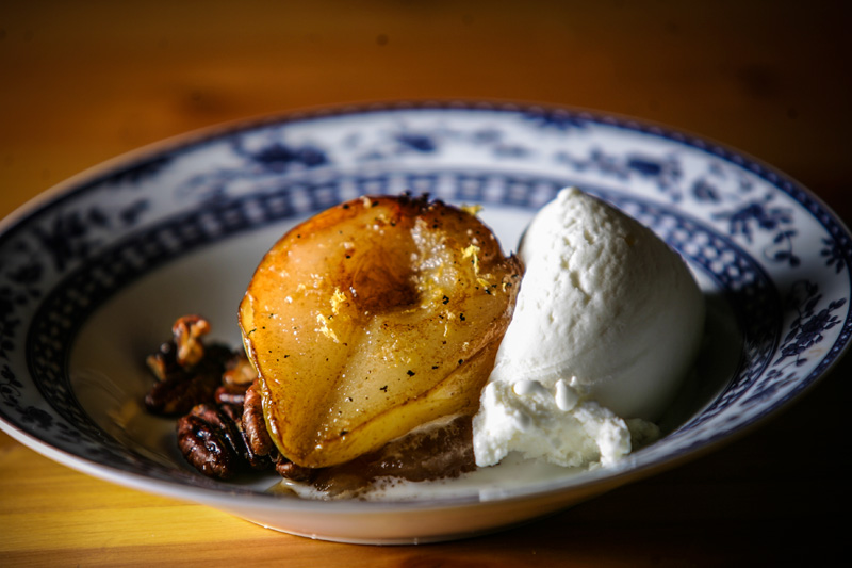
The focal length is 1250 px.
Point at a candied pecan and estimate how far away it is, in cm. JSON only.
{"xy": [256, 422], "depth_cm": 30.1}
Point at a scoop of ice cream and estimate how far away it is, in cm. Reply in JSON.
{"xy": [589, 338], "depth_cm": 29.1}
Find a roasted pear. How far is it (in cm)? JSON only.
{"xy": [374, 324], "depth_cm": 29.9}
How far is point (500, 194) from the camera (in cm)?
39.4
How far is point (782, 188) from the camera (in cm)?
34.6
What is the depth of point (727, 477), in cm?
29.3
